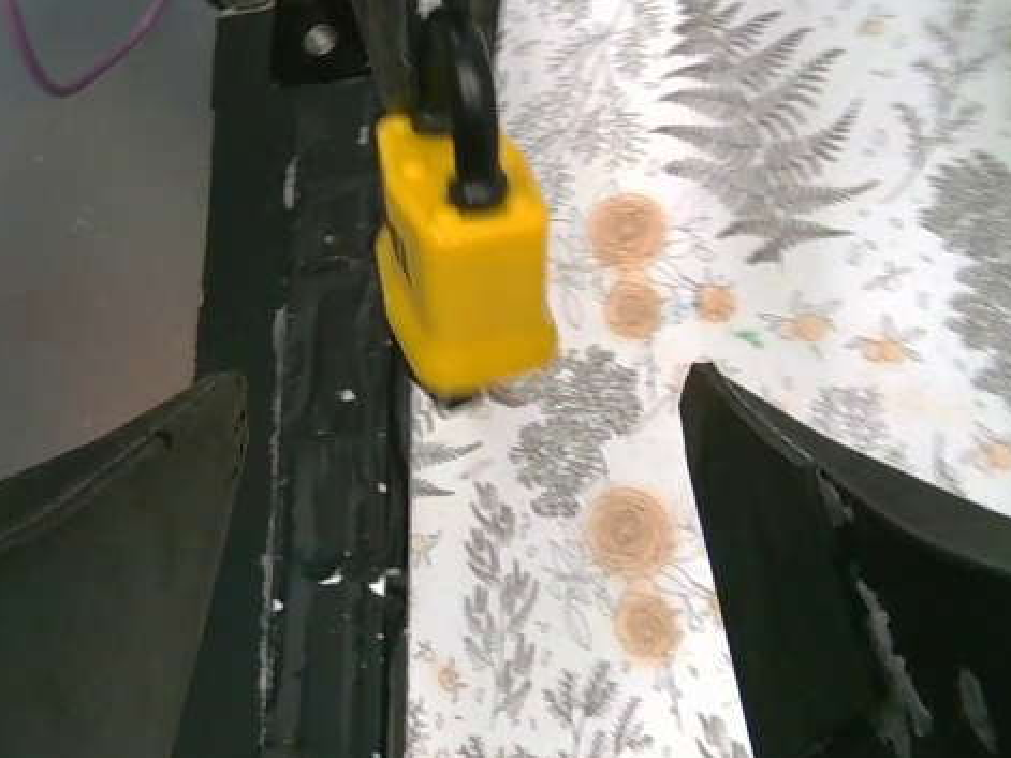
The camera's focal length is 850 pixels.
- I'm curious how wide the padlock is. I need it in millimeters. No need to be exact. Format: JSON
- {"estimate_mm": 28}
- What length does the padlock have, in millimeters? No need to be exact. Format: JSON
- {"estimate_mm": 69}
